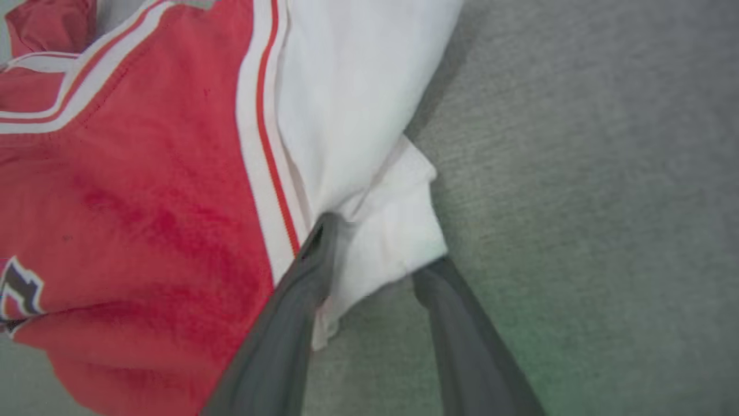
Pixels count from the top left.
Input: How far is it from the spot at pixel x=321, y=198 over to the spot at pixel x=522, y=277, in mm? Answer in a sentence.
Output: As the crow flies, the spot at pixel x=321, y=198 to the spot at pixel x=522, y=277 is 71 millimetres.
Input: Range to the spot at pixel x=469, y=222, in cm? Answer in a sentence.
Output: Measured from the camera, the spot at pixel x=469, y=222 is 9.0 centimetres away.
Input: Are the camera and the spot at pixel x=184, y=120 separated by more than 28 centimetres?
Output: no
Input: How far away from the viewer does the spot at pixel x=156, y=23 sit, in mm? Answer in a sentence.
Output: The spot at pixel x=156, y=23 is at a depth of 142 millimetres.
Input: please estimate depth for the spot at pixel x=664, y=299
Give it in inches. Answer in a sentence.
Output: The distance between the lens and the spot at pixel x=664, y=299 is 2.8 inches.
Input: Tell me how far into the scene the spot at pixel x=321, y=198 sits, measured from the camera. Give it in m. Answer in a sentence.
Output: From the viewpoint of this photo, the spot at pixel x=321, y=198 is 0.103 metres away.
